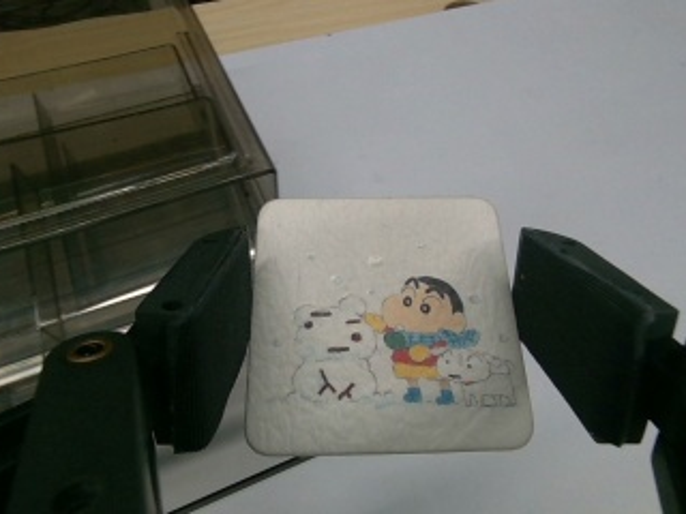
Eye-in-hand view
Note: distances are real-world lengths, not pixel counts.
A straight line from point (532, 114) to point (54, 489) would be 13.4 inches long.
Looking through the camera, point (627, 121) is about 12.8 inches away.
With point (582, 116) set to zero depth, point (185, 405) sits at -9.9 inches.
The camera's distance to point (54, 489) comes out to 1.9 inches.
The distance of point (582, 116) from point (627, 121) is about 1.3 inches.
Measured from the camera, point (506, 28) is 14.5 inches away.
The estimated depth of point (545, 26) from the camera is 14.7 inches.
